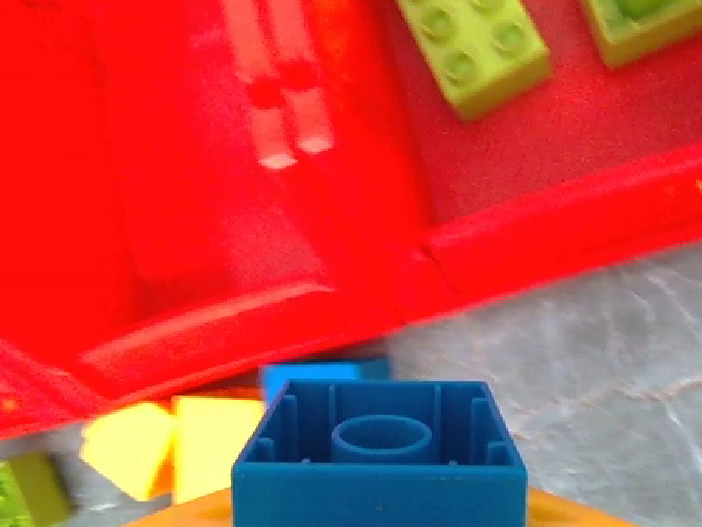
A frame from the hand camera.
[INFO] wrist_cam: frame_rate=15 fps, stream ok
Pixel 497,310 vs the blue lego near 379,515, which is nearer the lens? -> It's the blue lego near 379,515.
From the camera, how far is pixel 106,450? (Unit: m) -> Estimated at 0.210 meters.
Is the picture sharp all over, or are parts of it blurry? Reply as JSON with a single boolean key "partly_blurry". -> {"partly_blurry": true}
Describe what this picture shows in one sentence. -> A close view of toy building bricks in blue, yellow and lime green in and around a red plastic tray on a grey surface.
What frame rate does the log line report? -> The log line reports a frame rate of 15 fps.
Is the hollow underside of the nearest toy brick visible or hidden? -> Visible
